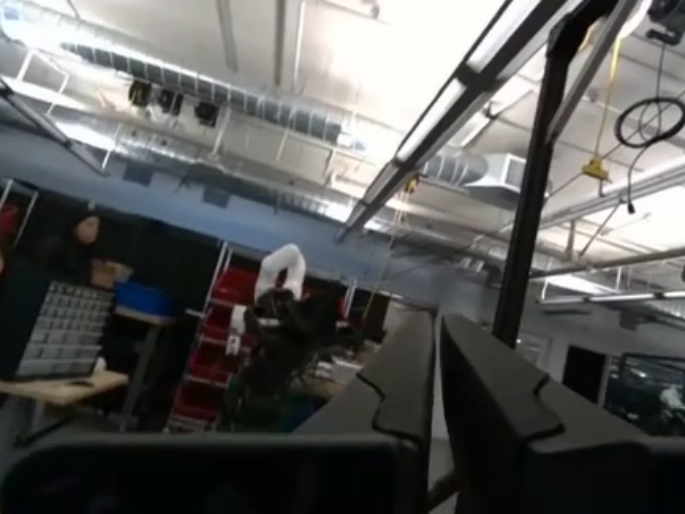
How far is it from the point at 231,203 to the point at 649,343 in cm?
415.1

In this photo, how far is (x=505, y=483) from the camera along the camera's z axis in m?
0.067

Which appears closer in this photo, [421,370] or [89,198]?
[421,370]

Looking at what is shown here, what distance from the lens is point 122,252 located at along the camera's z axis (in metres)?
4.399

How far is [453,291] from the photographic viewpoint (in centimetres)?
509.8

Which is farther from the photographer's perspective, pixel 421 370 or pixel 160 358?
pixel 160 358

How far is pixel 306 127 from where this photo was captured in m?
3.827

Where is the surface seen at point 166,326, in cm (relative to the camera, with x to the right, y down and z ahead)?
(-134.4, 53.8, 412.3)

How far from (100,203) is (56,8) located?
1.565 meters

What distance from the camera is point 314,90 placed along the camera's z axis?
12.459ft

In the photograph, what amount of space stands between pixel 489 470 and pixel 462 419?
0.043 feet

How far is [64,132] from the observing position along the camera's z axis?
4694mm

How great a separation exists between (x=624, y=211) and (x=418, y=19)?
8.051 feet

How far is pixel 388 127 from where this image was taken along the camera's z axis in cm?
382.5

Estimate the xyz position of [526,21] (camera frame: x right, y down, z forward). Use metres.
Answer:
(0.575, -0.740, 1.540)

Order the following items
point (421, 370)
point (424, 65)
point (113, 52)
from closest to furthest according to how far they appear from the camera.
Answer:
point (421, 370) < point (424, 65) < point (113, 52)

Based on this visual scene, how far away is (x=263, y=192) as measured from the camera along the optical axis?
484.2 cm

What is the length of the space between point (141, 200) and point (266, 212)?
3.589 ft

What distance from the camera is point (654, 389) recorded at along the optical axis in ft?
14.077

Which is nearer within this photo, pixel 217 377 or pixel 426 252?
pixel 217 377

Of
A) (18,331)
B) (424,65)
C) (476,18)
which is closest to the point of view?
(18,331)

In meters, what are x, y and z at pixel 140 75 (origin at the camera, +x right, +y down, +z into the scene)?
(-1.440, -1.307, 3.817)

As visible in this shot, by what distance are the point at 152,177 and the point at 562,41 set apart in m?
4.566
